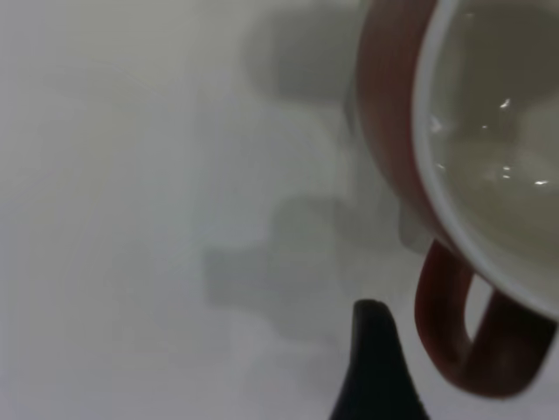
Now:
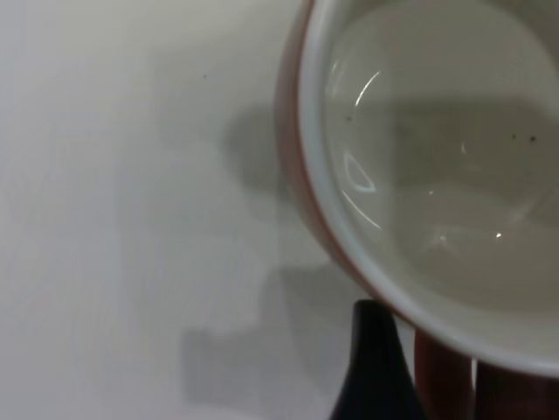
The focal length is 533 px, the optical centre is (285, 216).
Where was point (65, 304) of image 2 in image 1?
out of view
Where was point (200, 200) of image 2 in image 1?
out of view
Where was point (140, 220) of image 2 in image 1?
out of view
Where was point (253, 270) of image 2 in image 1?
out of view
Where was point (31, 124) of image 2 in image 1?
out of view
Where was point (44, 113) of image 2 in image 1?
out of view
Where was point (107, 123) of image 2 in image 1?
out of view
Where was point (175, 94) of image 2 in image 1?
out of view
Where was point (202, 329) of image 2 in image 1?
out of view
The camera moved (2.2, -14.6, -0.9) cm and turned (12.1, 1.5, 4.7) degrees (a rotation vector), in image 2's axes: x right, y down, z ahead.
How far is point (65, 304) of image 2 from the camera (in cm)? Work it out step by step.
In image 1: out of view, so can't triangulate
Estimated depth: about 19.9 cm
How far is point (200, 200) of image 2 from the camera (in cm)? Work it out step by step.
In image 1: out of view, so can't triangulate
Estimated depth: about 19.0 cm
